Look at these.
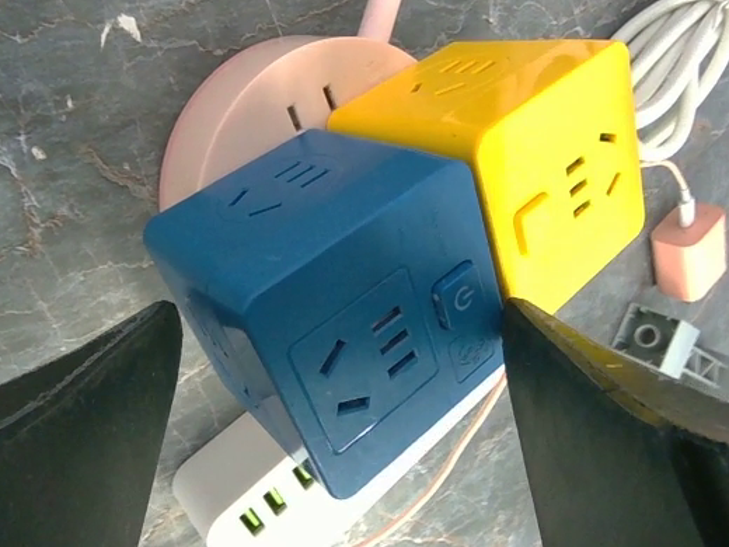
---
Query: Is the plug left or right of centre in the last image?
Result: Right.
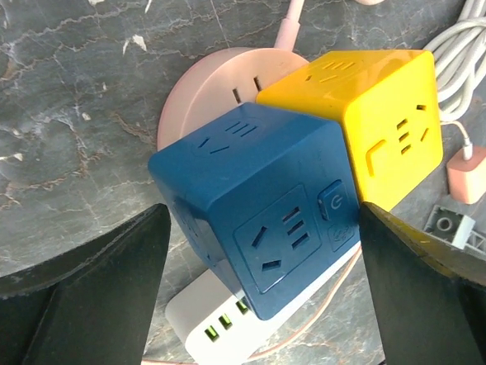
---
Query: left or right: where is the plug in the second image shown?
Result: Right.
